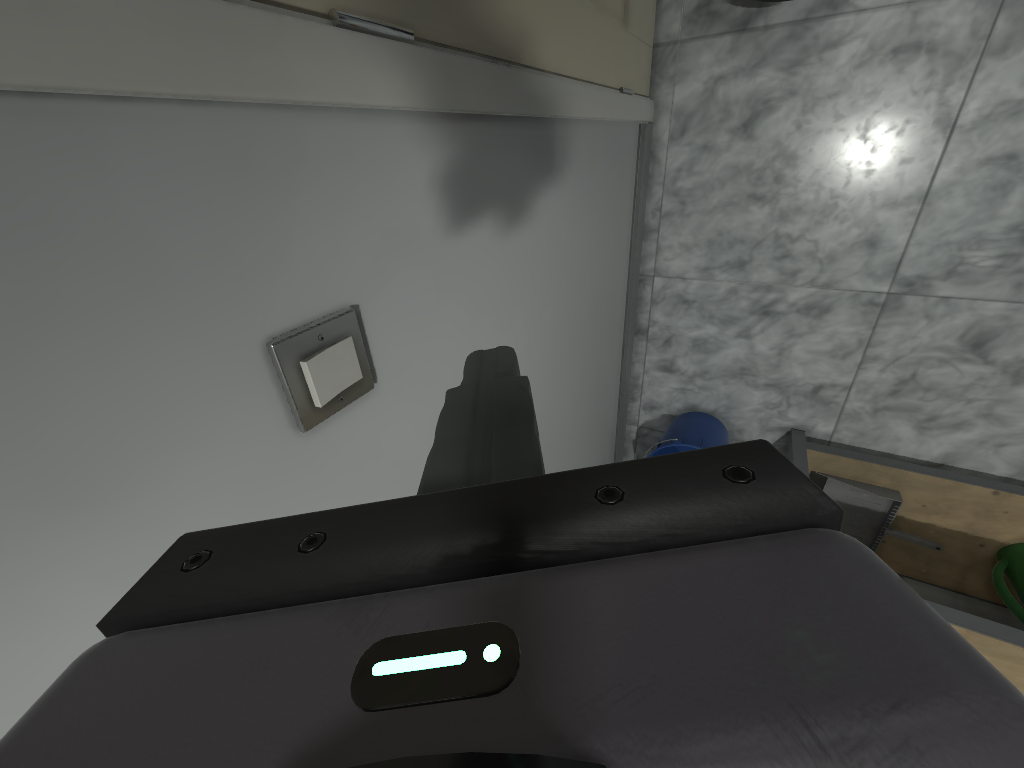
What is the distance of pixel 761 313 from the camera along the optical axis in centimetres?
125.8

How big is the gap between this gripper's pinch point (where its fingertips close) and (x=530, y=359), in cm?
58.8

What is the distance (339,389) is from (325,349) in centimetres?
4.0

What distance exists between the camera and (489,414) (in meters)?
0.125

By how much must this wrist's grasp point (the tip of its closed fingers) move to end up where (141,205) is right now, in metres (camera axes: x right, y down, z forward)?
(-0.210, -0.100, 0.059)

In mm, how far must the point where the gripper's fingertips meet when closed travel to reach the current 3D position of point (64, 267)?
240

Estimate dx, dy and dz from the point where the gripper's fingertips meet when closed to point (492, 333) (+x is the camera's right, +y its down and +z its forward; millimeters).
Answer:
(-22, -72, 445)

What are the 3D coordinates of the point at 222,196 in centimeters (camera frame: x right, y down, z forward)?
(-19.5, -12.6, 28.0)

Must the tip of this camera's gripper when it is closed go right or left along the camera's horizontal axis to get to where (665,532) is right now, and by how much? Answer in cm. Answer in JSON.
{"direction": "right", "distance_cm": 2.9}

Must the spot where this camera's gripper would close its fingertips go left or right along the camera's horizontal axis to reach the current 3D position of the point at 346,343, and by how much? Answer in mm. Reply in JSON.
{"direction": "left", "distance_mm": 142}

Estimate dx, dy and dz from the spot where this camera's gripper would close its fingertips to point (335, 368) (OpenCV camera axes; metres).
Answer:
(-0.149, -0.009, 0.183)

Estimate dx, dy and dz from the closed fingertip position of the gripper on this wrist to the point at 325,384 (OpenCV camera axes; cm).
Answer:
(-15.4, 0.5, 17.4)

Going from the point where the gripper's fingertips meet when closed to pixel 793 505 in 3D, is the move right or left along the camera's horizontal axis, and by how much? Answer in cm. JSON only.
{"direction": "right", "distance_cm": 4.7}

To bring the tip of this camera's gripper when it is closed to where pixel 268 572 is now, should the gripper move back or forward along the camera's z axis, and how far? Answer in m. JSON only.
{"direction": "back", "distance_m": 0.120}

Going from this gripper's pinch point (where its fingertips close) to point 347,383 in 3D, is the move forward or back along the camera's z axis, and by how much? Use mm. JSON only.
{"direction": "forward", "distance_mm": 199}

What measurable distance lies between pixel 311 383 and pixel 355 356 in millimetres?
53

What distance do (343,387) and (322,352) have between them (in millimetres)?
42

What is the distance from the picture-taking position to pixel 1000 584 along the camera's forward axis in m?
1.065

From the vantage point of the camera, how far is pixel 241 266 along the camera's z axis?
0.980 feet

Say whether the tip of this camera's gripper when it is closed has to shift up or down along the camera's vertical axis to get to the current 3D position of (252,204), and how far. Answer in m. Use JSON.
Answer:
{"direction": "up", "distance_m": 0.124}
